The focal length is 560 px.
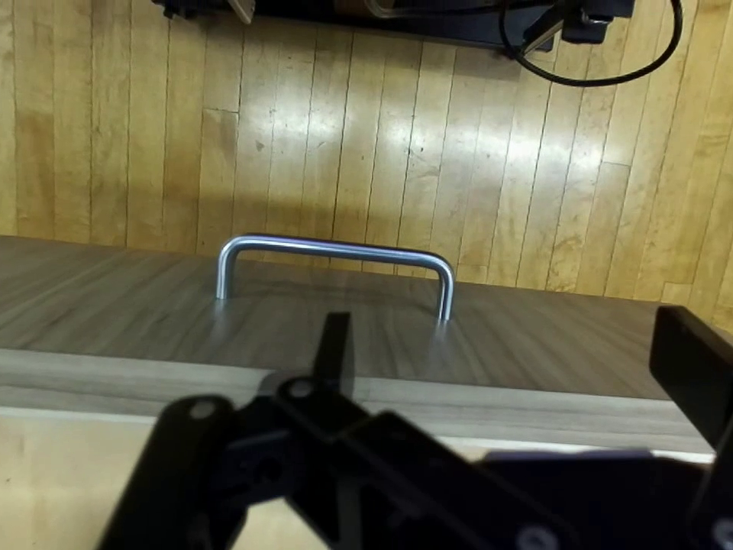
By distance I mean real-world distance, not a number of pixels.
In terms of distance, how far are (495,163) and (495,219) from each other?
102 mm

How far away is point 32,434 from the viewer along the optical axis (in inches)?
12.12

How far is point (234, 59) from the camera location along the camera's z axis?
0.948 meters

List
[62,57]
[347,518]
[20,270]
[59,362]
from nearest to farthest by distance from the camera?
[347,518]
[59,362]
[20,270]
[62,57]

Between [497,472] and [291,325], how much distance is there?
147mm

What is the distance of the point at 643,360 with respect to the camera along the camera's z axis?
238 mm

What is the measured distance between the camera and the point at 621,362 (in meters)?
0.232

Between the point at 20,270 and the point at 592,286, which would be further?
the point at 592,286

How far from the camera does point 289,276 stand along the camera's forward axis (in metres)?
0.303

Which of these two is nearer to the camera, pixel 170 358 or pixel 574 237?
pixel 170 358

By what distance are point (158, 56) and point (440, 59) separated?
471mm

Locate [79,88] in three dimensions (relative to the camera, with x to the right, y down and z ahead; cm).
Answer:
(-47.1, -30.8, 95.1)

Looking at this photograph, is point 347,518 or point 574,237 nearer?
point 347,518

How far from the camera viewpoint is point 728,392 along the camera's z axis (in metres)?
0.122

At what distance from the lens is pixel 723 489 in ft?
0.249

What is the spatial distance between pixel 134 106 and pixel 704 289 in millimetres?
1114

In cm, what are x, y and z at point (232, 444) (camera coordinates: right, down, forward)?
(-2.6, 3.3, 11.0)

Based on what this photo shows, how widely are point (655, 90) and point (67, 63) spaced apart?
3.317 ft

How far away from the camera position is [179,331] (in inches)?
8.18

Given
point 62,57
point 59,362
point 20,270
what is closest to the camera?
point 59,362

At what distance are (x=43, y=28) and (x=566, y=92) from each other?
2.879 ft

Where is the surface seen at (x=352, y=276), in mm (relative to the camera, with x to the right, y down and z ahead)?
(-8, 1, 322)

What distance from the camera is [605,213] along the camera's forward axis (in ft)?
3.420
